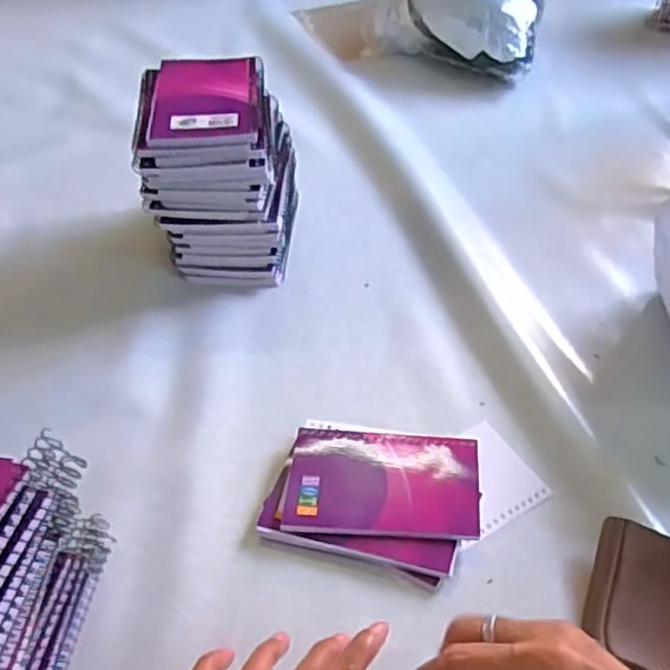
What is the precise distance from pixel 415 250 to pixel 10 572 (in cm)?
43.6

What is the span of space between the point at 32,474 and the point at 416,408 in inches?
10.75

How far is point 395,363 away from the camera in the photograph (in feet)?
1.856

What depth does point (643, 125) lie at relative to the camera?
0.844m

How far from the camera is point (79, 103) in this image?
885mm

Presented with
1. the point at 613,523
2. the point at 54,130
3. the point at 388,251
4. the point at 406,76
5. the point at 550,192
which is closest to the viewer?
the point at 613,523

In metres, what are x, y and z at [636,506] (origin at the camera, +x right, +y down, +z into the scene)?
(0.210, 0.119, 0.446)

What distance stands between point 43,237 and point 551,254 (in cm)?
49.2

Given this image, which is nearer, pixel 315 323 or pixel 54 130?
pixel 315 323

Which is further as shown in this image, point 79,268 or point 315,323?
point 79,268

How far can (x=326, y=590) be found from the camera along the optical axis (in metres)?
0.426

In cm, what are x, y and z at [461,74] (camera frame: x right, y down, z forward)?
(17.4, -34.8, 93.2)

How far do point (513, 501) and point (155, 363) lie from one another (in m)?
0.305

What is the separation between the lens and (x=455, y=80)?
92.9 centimetres

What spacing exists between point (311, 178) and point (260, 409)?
0.311 meters

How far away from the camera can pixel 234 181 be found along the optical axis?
0.566m

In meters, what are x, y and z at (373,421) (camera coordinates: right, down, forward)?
(0.030, 0.067, 0.517)

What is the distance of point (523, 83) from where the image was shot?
3.006ft

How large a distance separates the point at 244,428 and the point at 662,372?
341mm

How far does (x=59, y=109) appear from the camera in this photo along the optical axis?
877 mm

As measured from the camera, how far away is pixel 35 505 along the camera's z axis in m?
0.361

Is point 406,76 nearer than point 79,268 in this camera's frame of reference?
No

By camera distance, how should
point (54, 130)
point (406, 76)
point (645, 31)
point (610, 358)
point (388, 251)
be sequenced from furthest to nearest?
point (645, 31), point (406, 76), point (54, 130), point (388, 251), point (610, 358)
